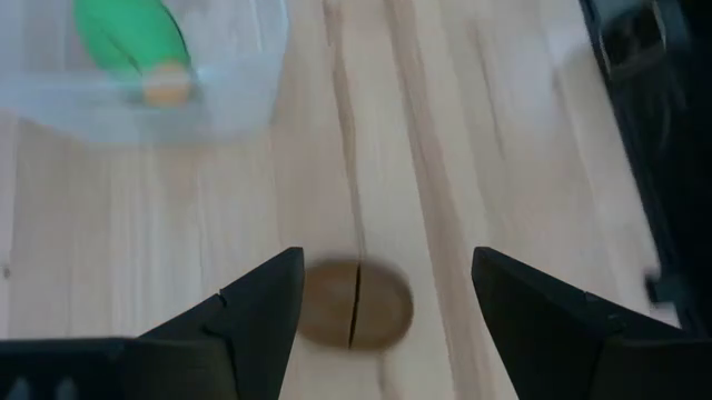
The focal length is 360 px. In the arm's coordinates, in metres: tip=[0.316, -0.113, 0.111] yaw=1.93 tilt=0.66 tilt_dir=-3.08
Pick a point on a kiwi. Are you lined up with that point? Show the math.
Kiwi: at (357, 305)
Spot straight below the gripper: (344, 282)
Gap right in the picture ≈ 0.007 m
Gap up in the picture ≈ -0.011 m
Picture right, in the arm's axes = (cos(yaw), sin(yaw)) = (cos(1.93), sin(1.93)) = (-0.352, 0.936)
Picture up, in the arm's axes = (-sin(yaw), cos(yaw)) = (-0.936, -0.352)
Move = gap right × picture right + gap up × picture up = 0.007 × (-0.352, 0.936) + (-0.011) × (-0.936, -0.352) = (0.008, 0.010) m
Target = tip + move = (0.316, -0.113) + (0.008, 0.010) = (0.324, -0.103) m
Length of the move = √(0.008² + 0.010²) = 0.013 m
Lined up (within 0.02 m)? 0.013 < 0.02, so yes
